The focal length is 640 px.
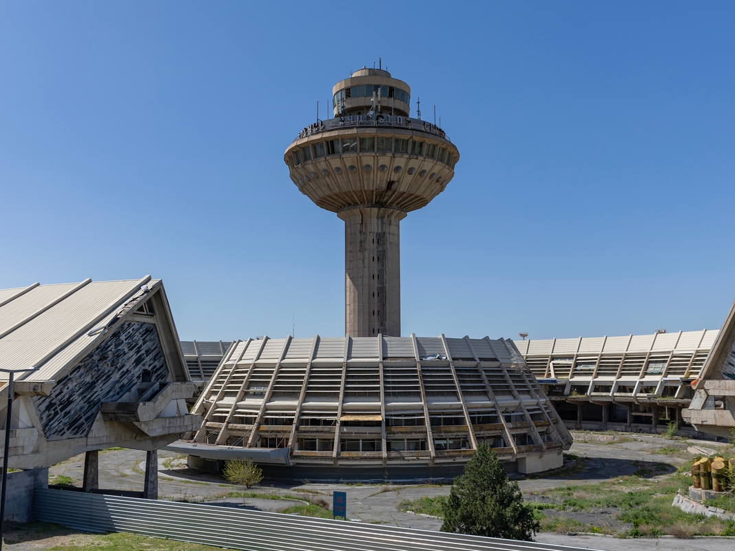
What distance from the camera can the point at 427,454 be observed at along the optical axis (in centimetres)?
4681

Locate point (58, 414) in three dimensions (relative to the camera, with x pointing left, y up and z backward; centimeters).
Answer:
(1535, -693, -3185)

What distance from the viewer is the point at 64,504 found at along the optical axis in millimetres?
30305

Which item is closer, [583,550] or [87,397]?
[583,550]

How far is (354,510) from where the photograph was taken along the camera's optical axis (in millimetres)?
37127

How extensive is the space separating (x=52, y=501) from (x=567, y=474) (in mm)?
36520

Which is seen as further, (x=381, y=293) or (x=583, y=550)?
(x=381, y=293)

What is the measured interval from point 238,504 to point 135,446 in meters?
6.93

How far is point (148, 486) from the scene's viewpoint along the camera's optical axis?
37.8m

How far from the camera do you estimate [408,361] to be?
53433 millimetres

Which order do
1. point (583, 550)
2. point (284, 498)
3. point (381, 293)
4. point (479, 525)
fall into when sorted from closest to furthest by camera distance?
point (583, 550) → point (479, 525) → point (284, 498) → point (381, 293)

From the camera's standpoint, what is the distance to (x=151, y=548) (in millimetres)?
26312

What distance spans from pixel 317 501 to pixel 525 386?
25.2 metres

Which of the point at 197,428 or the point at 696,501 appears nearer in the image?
the point at 696,501

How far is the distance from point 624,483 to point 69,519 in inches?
1431

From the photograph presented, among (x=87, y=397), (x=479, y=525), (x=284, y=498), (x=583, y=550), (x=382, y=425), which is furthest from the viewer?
(x=382, y=425)

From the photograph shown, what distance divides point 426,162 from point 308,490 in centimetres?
3604

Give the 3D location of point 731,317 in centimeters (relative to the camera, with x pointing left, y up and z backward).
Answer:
(-2288, -261, -4015)

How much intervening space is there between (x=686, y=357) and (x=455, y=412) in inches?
1717

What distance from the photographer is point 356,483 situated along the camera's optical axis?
45.9 metres

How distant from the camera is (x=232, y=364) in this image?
57.8m

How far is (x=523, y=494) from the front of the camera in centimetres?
4086

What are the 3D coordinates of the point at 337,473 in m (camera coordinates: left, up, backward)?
(2.18, -14.60, -47.19)
